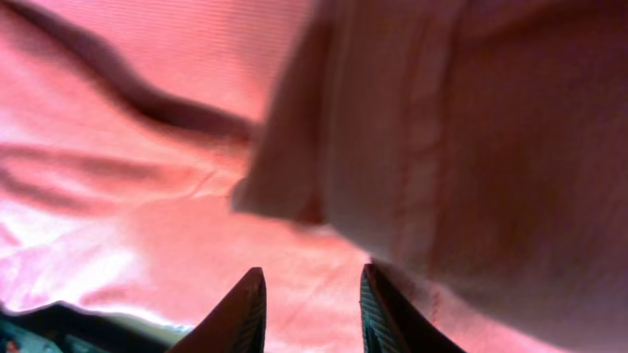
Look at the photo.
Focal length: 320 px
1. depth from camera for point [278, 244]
About 11.9 centimetres.
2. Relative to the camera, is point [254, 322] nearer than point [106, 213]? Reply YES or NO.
YES
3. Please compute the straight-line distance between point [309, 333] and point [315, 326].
Looks like 0.6 centimetres.
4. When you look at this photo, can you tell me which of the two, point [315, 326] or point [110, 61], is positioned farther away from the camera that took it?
I'd go with point [315, 326].
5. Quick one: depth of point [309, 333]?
Around 13.4 centimetres.
